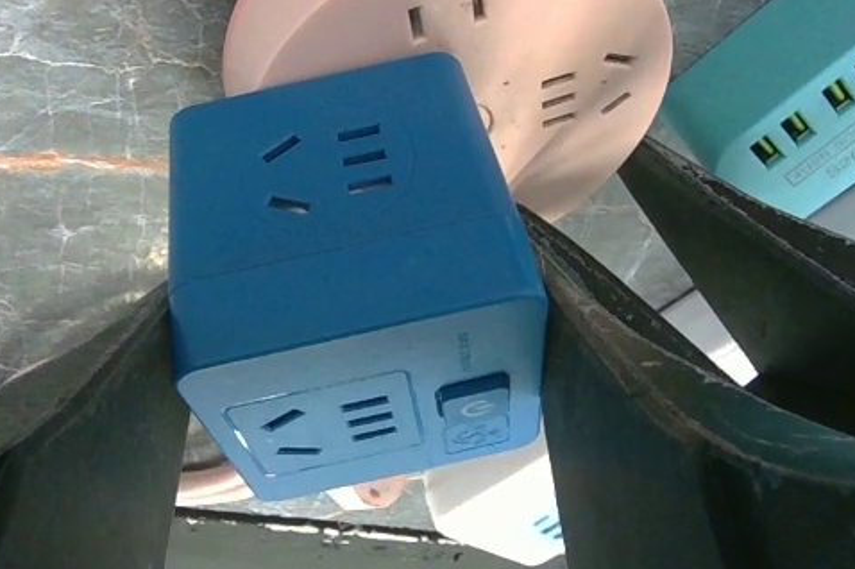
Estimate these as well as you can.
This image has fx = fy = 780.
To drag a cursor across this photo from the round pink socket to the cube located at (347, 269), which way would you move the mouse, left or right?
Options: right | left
left
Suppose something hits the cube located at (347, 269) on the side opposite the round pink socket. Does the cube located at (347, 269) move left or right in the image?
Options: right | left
right
